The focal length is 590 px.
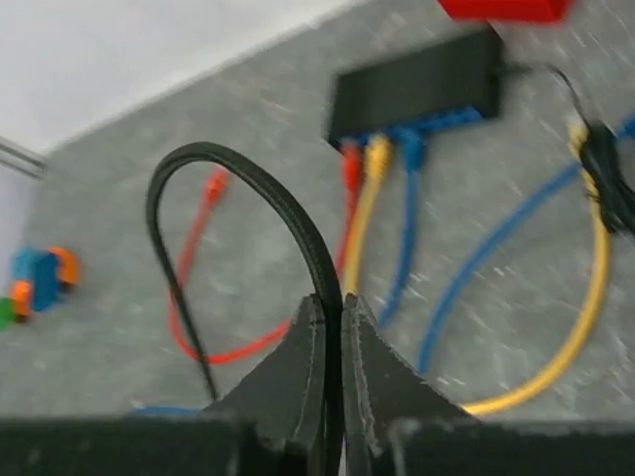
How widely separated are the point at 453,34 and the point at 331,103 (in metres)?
0.112

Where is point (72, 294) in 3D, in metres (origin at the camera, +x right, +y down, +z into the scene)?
(-0.287, 0.066, 0.705)

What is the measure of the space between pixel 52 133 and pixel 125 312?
38.8 centimetres

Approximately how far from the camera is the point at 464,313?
37.8 cm

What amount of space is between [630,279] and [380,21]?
32.6cm

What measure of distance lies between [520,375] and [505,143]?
6.26 inches

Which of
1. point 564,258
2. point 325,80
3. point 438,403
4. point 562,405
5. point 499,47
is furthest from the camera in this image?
point 325,80

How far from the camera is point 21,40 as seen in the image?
0.693 meters

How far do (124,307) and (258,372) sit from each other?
56.6 cm

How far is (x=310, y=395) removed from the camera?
86 millimetres

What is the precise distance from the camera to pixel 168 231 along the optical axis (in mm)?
625

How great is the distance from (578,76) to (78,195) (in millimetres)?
632

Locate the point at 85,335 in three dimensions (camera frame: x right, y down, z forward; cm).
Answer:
(-25.1, 10.6, 65.2)

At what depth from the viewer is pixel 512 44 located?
430 mm

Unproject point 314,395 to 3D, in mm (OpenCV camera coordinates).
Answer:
(0, 23, 86)

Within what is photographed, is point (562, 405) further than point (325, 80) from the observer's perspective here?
No

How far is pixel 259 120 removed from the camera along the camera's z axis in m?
0.593

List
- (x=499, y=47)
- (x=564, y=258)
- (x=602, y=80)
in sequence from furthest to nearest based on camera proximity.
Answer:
(x=499, y=47), (x=602, y=80), (x=564, y=258)

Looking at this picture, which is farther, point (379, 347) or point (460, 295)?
point (460, 295)

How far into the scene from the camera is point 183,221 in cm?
61.5

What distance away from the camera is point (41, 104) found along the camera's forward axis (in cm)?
80.9

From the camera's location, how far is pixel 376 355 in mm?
101

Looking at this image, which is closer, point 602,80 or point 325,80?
point 602,80
